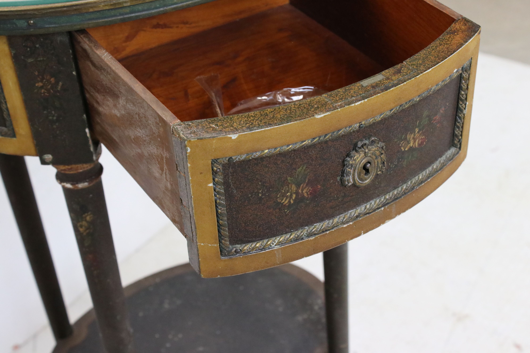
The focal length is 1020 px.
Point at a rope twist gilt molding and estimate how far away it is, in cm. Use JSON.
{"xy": [349, 214], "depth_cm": 98.9}
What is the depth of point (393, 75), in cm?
93.5
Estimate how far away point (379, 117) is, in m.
0.94
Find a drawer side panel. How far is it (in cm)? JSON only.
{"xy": [130, 124], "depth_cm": 96.8}
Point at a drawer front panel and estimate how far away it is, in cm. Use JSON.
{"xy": [331, 176], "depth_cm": 94.9}
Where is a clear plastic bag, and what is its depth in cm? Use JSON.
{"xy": [257, 100], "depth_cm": 116.5}
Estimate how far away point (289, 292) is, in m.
1.60
